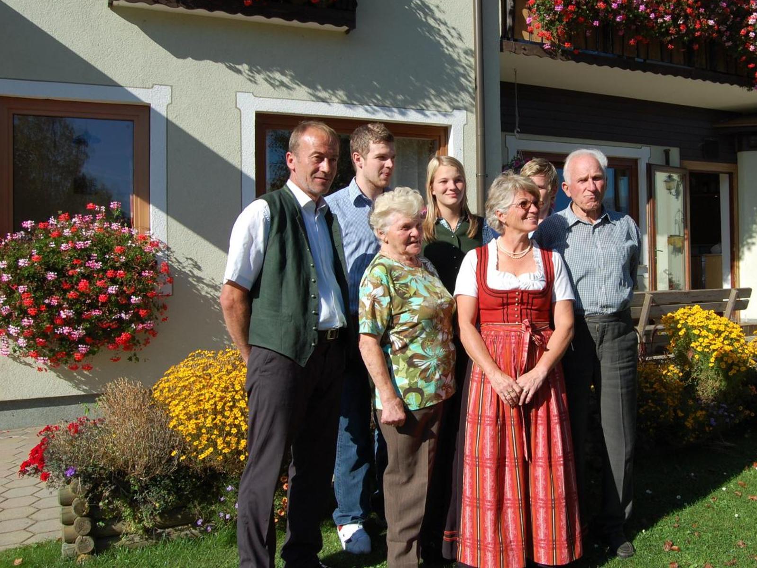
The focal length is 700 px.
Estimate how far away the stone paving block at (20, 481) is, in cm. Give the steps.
Endpoints: (0, 486), (45, 485)
Actual span ~ 27.6 cm
Span in pixels = sqrt((45 - 0)**2 + (486 - 485)**2) = 45 px
Distance from the camera = focal length * actual span / span in pixels = 700 * 27.6 / 45 = 429.3 cm
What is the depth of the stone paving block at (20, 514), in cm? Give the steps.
Endpoints: (0, 514), (35, 514)
Actual span ~ 19.3 cm
Span in pixels = 35 - 0 = 35 px
Distance from the camera = focal length * actual span / span in pixels = 700 * 19.3 / 35 = 386.0 cm
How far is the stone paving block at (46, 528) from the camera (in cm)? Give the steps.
Endpoints: (26, 529), (61, 529)
Actual span ~ 18.2 cm
Span in pixels = 61 - 26 = 35 px
Distance from the camera = focal length * actual span / span in pixels = 700 * 18.2 / 35 = 364.0 cm
